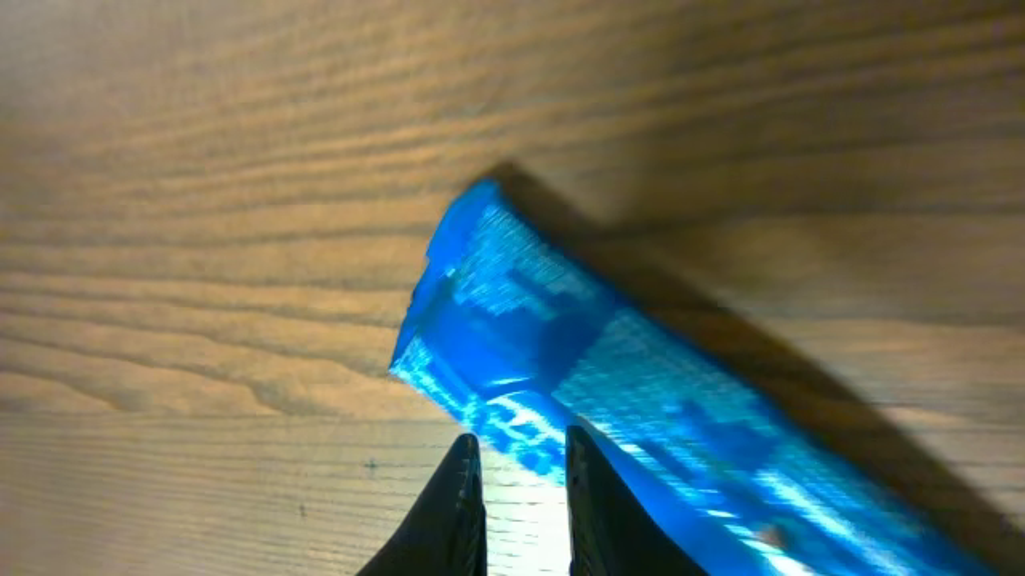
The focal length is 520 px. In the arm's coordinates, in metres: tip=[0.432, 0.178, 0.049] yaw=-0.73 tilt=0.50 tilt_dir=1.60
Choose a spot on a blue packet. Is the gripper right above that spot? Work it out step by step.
Blue packet: at (641, 383)
Spot straight below the gripper: (550, 427)
Error right in the picture ≈ 0.020 m
Error up in the picture ≈ 0.012 m
Picture right, in the arm's axes = (cos(yaw), sin(yaw)) = (cos(-0.73), sin(-0.73)) = (0.745, -0.667)
Picture up, in the arm's axes = (-sin(yaw), cos(yaw)) = (0.667, 0.745)
Move = error right × picture right + error up × picture up = 0.020 × (0.745, -0.667) + 0.012 × (0.667, 0.745) = (0.023, -0.004) m
Target = tip + move = (0.432, 0.178) + (0.023, -0.004) = (0.455, 0.174) m
Distance to move = √(0.023² + (-0.004)²) = 0.023 m
Lined up (within 0.02 m)? 0.023 ≥ 0.02, so no
